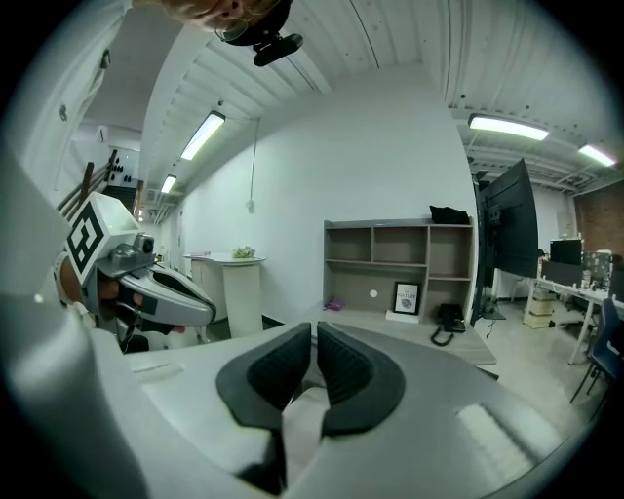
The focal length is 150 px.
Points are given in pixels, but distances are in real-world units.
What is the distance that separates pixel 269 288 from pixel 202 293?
53.63 inches

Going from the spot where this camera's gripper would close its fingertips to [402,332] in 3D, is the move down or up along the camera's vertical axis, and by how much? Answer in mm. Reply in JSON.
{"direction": "down", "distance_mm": 375}

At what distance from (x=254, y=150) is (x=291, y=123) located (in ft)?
1.887

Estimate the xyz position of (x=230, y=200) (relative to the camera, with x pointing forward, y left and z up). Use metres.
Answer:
(1.825, 1.116, 0.672)

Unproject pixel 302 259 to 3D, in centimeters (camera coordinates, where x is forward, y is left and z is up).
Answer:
(122.1, 7.6, -8.9)

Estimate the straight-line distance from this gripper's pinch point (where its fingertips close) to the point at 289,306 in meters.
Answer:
1.315

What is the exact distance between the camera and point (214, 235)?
2083 mm

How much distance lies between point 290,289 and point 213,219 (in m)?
1.852

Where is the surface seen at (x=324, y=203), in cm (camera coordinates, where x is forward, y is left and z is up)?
(110.6, -9.5, 35.4)

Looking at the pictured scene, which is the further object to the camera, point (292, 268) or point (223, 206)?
point (223, 206)

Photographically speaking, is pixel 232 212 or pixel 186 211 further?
pixel 186 211

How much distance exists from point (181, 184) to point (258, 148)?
355.0 centimetres

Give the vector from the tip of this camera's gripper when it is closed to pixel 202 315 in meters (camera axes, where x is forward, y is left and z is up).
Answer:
(0.015, 0.104, -0.014)

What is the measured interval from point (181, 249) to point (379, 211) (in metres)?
4.764

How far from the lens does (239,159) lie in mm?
1746

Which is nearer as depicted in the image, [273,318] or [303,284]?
[303,284]

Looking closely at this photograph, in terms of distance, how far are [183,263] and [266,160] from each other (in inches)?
146.83

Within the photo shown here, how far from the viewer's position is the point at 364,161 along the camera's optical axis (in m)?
0.932

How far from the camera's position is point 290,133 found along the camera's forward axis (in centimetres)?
128.1

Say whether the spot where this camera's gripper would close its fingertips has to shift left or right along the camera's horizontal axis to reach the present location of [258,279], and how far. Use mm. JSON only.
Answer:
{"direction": "left", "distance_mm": 429}

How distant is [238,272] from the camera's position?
1.015 meters

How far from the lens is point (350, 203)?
3.280 ft

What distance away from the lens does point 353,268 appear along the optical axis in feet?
3.269

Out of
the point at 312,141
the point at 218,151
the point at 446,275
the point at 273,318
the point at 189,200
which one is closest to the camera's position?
the point at 446,275

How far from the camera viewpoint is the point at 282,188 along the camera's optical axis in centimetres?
132.6

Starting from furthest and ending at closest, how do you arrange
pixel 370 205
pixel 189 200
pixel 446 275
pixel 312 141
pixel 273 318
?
1. pixel 189 200
2. pixel 273 318
3. pixel 312 141
4. pixel 370 205
5. pixel 446 275

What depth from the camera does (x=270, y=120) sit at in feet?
4.741
